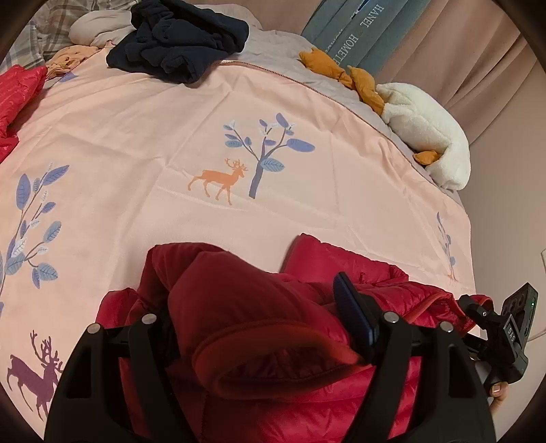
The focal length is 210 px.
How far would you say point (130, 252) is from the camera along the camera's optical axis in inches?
6.49

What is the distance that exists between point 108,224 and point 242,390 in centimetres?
19.4

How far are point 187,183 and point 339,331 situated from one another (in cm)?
21.7

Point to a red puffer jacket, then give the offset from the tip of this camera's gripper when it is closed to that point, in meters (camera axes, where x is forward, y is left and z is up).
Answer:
(273, 327), offset (-0.064, -0.001, -0.001)

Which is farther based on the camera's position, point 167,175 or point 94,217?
point 167,175

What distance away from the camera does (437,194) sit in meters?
0.512

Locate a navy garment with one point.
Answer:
(177,41)

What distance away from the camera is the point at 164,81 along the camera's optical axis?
0.309m

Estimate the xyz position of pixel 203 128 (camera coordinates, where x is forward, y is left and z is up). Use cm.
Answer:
(28.5, 10.3, 14.3)

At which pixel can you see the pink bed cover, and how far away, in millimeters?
(136, 136), 226 millimeters

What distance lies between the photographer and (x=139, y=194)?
0.195 m

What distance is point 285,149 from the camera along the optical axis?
0.338 m

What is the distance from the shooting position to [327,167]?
0.367 meters

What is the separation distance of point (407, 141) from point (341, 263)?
58.1cm

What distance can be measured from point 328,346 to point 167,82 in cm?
46.3

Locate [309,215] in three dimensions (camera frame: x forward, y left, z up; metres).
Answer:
(0.284, -0.051, 0.010)

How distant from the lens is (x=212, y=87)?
0.356 m

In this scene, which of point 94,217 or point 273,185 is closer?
point 94,217

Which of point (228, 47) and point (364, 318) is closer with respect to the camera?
point (364, 318)

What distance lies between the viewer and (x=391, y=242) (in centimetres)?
34.3
